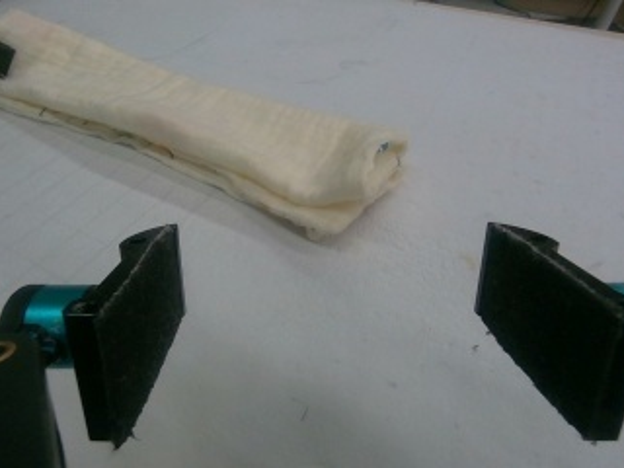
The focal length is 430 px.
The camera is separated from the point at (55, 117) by 25.6 centimeters.
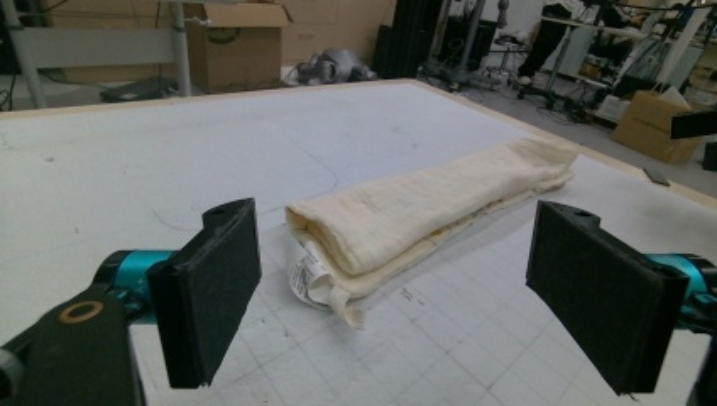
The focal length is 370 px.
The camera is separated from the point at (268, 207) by 26.9 centimeters.
